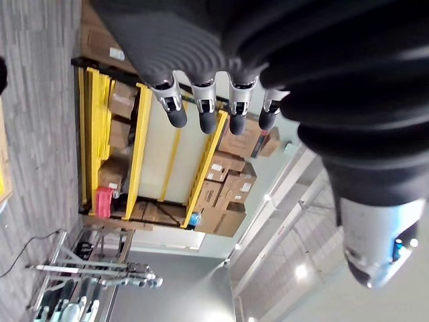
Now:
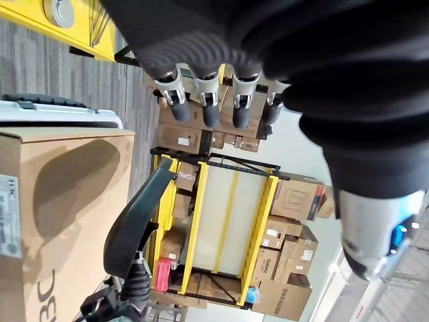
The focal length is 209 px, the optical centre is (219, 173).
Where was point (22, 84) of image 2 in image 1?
out of view
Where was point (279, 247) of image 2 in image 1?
[222, 180]
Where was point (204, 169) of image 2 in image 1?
[144, 94]
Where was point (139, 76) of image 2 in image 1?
out of view
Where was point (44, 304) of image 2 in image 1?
out of view
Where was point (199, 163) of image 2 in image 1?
[138, 85]
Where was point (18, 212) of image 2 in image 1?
out of view
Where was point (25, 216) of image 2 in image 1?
out of view
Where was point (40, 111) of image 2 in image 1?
out of view
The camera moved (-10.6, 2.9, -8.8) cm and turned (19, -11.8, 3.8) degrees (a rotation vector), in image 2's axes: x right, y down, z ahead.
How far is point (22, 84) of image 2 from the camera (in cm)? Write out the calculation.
In image 1: out of view, so can't triangulate
Depth ≈ 76.2 cm
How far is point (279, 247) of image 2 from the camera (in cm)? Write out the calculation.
In image 1: (222, 180)
Lens distortion: small
Without the rotation = (222, 180) rotated by (-19, 11.8, -3.8) degrees = (271, 252)
Parallax in x = 271 - 279 = -8 px, too small to triangulate
Depth ≈ 221.0 cm
